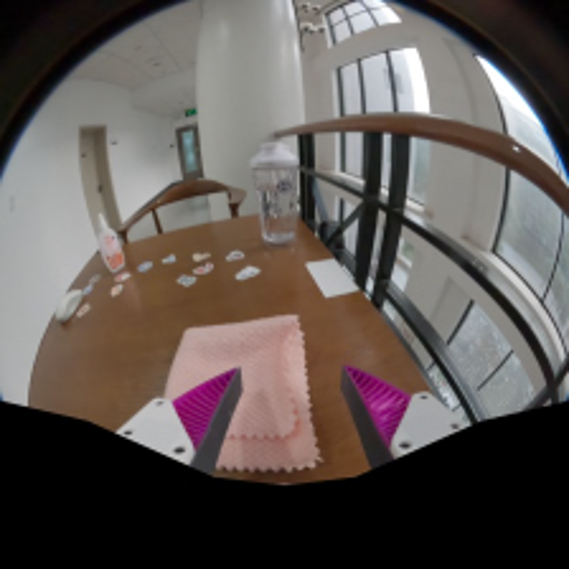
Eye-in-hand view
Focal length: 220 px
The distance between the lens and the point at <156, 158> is 4.30 meters.
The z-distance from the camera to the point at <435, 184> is 2.49 meters.
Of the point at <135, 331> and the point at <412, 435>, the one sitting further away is the point at <135, 331>.
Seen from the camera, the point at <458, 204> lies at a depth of 2.14 meters.
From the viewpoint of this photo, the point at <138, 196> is 3.54 meters away.
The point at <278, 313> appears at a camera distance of 0.30 meters.
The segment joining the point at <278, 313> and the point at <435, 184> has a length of 3.50 meters.
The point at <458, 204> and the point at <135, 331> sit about 3.37 meters from each other.
